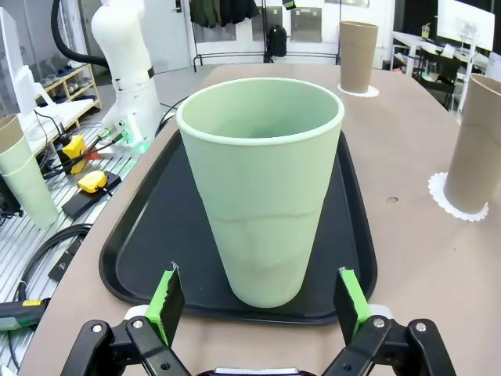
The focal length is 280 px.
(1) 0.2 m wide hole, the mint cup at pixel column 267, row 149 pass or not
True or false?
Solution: True
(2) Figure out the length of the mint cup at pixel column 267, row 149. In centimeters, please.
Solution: 13.9 cm
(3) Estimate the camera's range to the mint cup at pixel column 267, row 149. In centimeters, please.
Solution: 11.2 cm
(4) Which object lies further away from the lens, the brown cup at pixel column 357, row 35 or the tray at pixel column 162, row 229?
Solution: The brown cup
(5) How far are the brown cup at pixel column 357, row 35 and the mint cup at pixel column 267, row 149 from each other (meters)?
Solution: 0.523 m
